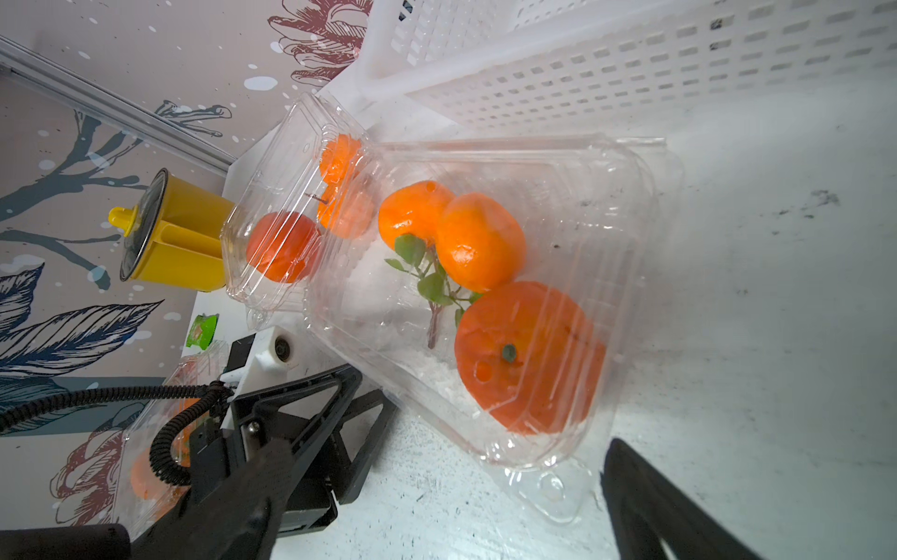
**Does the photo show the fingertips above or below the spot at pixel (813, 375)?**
Below.

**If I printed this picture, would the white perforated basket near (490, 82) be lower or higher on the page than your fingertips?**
Higher.

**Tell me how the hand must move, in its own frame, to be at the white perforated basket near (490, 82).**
25 mm right, then 101 mm up, then 156 mm forward.

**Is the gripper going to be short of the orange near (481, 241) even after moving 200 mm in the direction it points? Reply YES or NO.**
NO.

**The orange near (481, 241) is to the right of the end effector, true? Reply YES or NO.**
YES.

